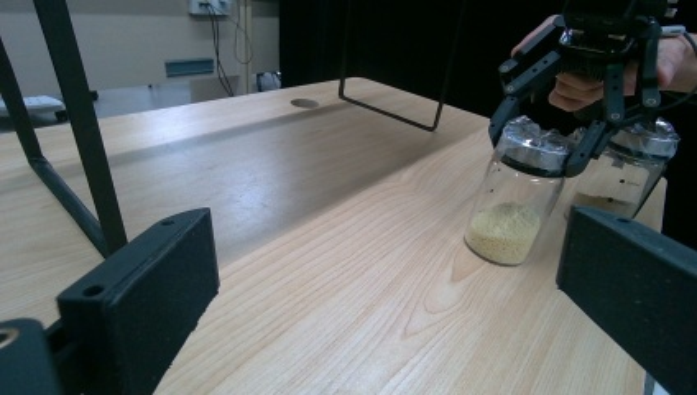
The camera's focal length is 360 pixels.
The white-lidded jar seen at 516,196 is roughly 6 centimeters across.
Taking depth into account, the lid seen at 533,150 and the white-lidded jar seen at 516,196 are 4 centimeters apart.
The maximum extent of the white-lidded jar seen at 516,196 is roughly 13 centimeters.
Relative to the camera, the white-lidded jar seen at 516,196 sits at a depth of 32 centimeters.
